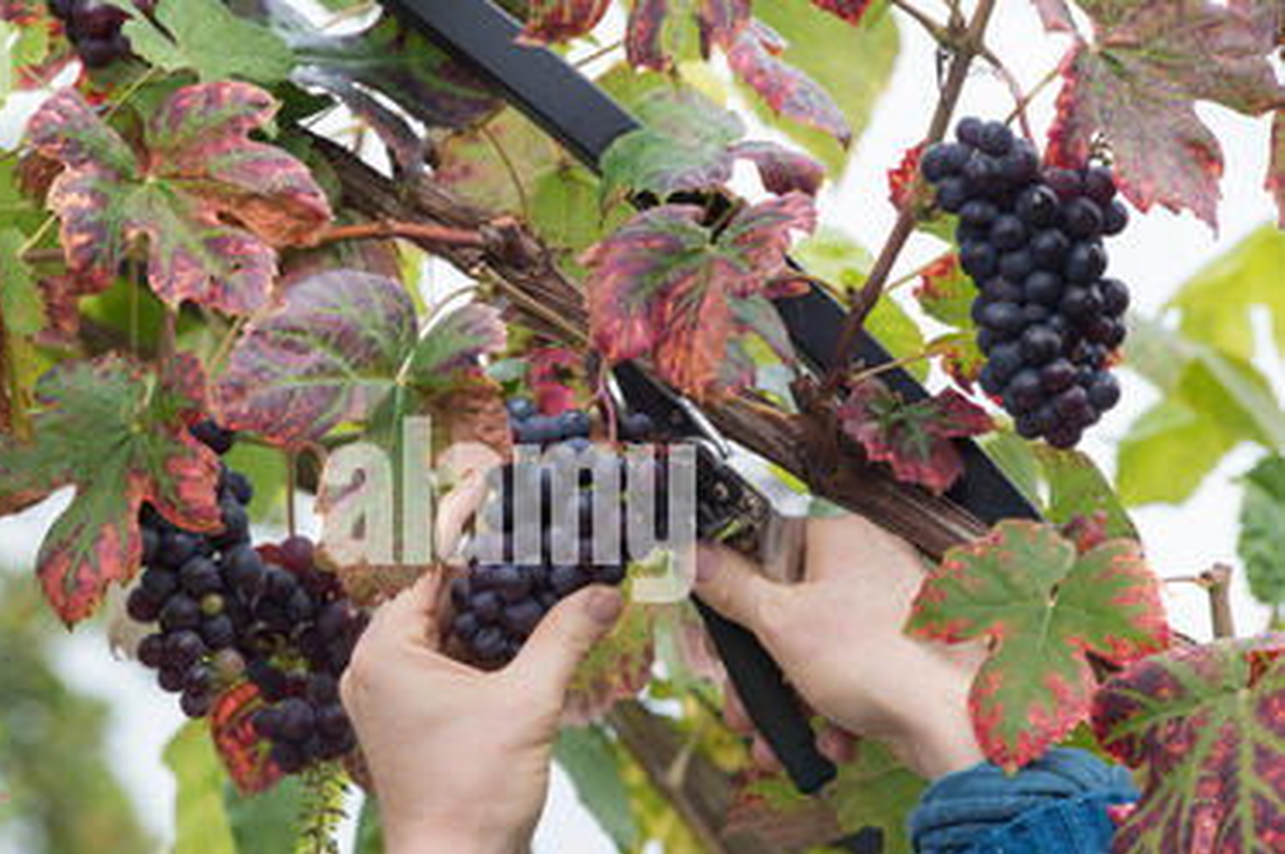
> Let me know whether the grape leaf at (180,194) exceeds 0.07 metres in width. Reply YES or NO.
YES
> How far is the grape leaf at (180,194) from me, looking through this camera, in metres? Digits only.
1.24
